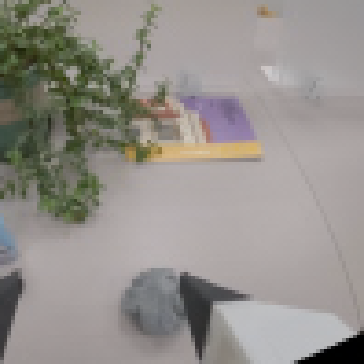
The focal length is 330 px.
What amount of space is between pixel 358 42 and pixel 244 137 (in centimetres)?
48.4

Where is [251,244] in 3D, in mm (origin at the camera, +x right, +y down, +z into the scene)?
(110, 96, 479)

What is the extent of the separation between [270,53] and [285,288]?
2.511 feet

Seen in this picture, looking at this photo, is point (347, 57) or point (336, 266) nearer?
point (336, 266)

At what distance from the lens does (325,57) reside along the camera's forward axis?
2.424 ft

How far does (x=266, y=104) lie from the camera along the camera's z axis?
73.8 centimetres

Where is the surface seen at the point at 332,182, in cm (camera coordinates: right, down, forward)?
(30.8, 1.2, 59.6)

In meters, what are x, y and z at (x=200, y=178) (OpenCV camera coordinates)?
(0.032, -0.005, 0.551)

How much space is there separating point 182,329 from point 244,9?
1.879ft

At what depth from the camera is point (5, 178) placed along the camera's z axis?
47.6cm

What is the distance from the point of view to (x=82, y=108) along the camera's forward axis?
47.4cm

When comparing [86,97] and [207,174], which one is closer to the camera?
[86,97]

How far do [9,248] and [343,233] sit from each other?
20.89 inches

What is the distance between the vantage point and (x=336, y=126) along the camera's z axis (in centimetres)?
72.6

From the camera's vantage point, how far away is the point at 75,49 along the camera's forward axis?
1.370ft

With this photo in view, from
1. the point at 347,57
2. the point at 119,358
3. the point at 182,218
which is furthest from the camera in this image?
the point at 347,57

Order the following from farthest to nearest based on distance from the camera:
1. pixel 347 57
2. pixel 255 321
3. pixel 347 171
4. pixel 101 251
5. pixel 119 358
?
1. pixel 347 57
2. pixel 347 171
3. pixel 101 251
4. pixel 119 358
5. pixel 255 321

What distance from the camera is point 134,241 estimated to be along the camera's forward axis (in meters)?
0.450

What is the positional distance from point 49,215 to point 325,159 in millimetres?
544

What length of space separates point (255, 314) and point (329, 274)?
1.410 feet

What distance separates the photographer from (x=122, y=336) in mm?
358

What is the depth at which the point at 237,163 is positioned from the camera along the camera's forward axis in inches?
23.21

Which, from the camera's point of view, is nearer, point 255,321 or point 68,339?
point 255,321
